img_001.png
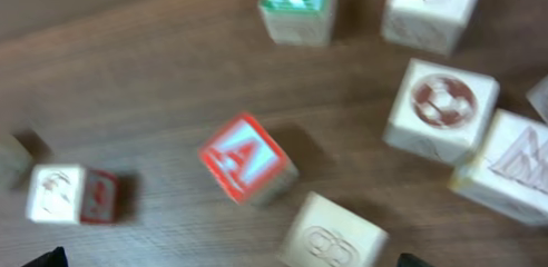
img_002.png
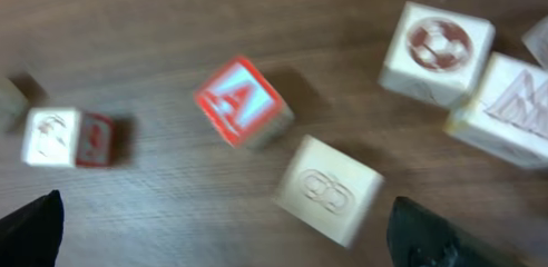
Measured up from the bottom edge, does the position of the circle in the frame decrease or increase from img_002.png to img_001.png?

Decrease

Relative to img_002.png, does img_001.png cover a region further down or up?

Up

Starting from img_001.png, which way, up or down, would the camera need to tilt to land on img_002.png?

Down

